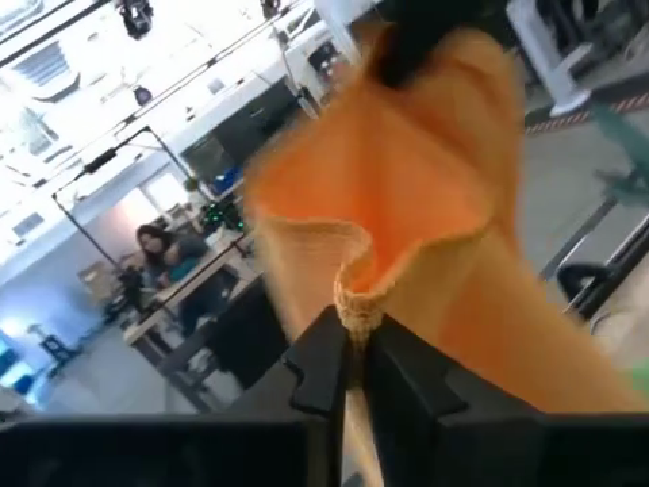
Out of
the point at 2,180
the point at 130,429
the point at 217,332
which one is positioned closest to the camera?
the point at 130,429

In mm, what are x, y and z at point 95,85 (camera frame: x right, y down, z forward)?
(-2153, -1480, 4035)

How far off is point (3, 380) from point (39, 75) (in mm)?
2735

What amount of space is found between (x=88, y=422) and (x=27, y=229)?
15.757ft

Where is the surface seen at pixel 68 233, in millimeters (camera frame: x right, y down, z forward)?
(-2442, -97, 4080)

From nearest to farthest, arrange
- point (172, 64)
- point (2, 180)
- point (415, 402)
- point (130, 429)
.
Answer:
1. point (130, 429)
2. point (415, 402)
3. point (2, 180)
4. point (172, 64)

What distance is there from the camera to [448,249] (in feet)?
0.385

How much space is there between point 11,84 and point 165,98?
4.405 ft

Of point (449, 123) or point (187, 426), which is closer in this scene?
point (187, 426)

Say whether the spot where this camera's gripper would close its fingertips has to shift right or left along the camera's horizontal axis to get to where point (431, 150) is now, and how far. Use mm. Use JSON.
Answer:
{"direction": "right", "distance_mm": 27}

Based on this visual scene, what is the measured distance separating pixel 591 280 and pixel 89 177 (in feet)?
14.372

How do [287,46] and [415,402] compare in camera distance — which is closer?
[415,402]

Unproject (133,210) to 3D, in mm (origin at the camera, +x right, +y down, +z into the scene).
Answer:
(-1870, -324, 4218)

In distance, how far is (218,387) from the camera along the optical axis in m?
3.011

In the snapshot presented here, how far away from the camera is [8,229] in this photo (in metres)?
3.919

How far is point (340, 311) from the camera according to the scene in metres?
0.097

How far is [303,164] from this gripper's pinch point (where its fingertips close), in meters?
0.056

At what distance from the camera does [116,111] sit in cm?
419.3

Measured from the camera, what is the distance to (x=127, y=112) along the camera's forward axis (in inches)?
166.84

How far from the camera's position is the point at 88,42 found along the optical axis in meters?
3.622

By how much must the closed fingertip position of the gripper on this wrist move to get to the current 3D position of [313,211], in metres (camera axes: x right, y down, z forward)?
(-0.011, -0.030, 0.029)

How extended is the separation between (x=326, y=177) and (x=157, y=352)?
9.180 feet

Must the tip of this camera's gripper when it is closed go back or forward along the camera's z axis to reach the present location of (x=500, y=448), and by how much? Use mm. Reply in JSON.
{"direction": "back", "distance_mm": 68}

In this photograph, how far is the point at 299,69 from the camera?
16.122ft

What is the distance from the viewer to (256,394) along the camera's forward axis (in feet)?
0.207

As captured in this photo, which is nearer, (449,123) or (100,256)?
(449,123)

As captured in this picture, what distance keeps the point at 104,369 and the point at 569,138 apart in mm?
4288
